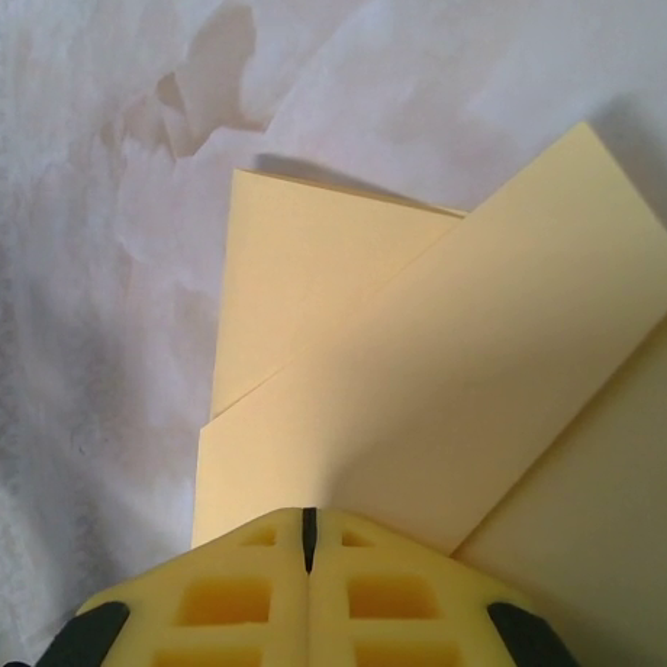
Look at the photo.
[request] how far away is the paper at 406,421 from the camera in this shot
[reply] approx. 8.2 centimeters
[request] how far left-right is the paper at 406,421 relative to the hand
[reply] right: 1.3 centimeters
[request] What vertical offset, in the gripper frame, lies between the paper at 406,421 and the gripper's approach axis?
[reply] up: 2.4 centimeters
